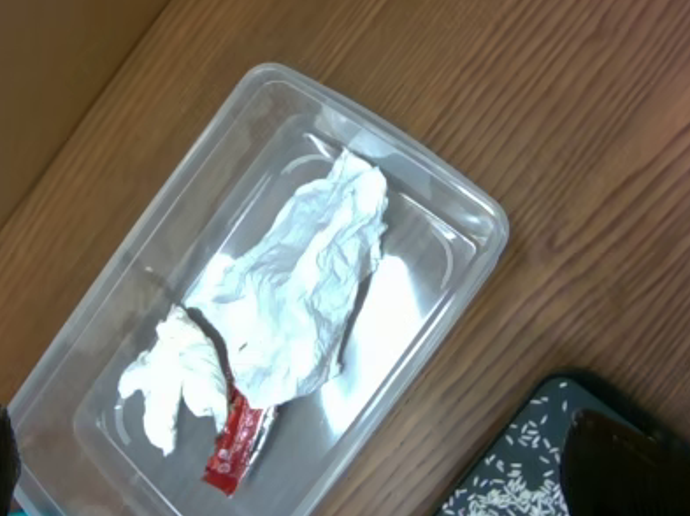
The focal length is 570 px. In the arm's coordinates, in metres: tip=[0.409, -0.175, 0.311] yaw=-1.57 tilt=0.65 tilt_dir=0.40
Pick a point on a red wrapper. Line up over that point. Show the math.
Red wrapper: at (239, 444)
Spot straight below the gripper: (414, 352)
Offset right in the image ≈ -0.115 m
Offset up in the image ≈ -0.063 m
Image right, in the arm's axes = (cos(yaw), sin(yaw)) = (cos(-1.57), sin(-1.57)) = (0.001, -1.000)
Image up, in the arm's axes = (-sin(yaw), cos(yaw)) = (1.000, 0.001)
Move = offset right * image right + offset up * image up = -0.115 * (0.001, -1.000) + (-0.063) * (1.000, 0.001) = (-0.063, 0.115) m
Goal = tip + move = (0.409, -0.175) + (-0.063, 0.115) = (0.346, -0.060) m
Distance to move = sqrt((-0.063)^2 + 0.115^2) = 0.131 m
Lined up before the move (within 0.02 m)? 0.131 >= 0.02, so no
